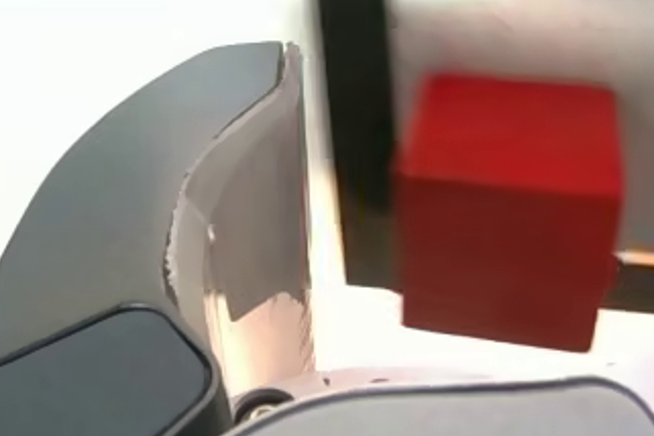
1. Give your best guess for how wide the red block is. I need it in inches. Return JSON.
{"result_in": 1.6}
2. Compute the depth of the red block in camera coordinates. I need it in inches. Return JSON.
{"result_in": 5.9}
